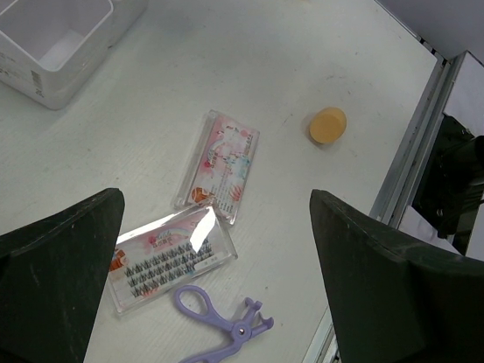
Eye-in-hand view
Fill the blank with left or right so the sentence is correct for the camera view: 'The gripper is not to the ___ of the tan-orange egg-shaped sponge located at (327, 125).'
Answer in JSON.
Answer: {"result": "right"}
Would it be wrong to say the gripper is to the left of the tan-orange egg-shaped sponge in the wrist camera image? Answer in JSON.
Answer: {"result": "no"}
